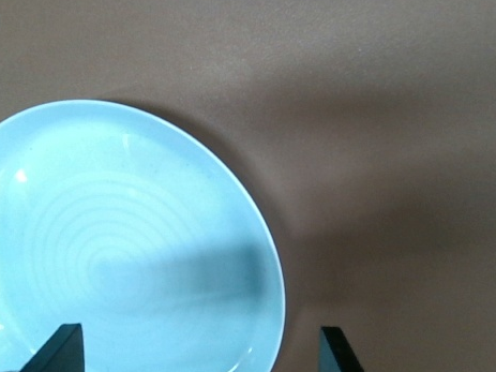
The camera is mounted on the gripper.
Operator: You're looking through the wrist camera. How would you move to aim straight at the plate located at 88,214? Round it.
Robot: 6 cm left, 4 cm up
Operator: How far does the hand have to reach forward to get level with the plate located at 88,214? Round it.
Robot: about 5 cm
